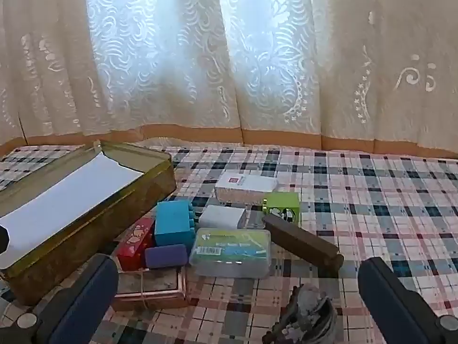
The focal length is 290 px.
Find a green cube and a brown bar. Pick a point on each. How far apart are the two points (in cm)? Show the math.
Green cube: at (279, 204), depth ≈ 33.2 cm
Brown bar: at (306, 245), depth ≈ 28.3 cm
Offset across the image ≈ 4.2 cm
Depth offset = 33.2 - 28.3 = 4.9 cm
Distance = sqrt(offset across the image^2 + depth offset^2) = sqrt(4.2^2 + 4.9^2) = 6.5 cm
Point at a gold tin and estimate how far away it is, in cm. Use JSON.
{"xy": [53, 259], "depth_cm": 25.3}
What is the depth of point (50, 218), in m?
0.355
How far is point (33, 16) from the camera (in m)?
0.457
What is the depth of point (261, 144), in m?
0.552
